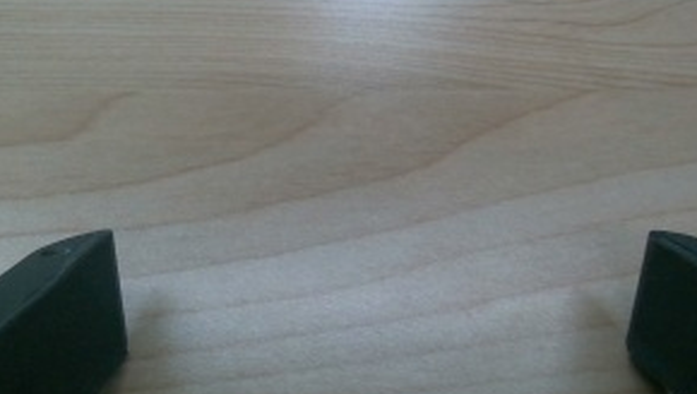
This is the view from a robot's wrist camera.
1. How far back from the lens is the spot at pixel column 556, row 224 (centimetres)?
10.6
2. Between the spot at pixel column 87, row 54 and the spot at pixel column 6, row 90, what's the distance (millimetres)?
20
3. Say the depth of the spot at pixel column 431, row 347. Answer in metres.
0.093
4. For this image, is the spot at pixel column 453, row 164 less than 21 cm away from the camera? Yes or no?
yes
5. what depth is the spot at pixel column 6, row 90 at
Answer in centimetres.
11.9
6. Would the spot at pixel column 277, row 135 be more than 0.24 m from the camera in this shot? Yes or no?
no
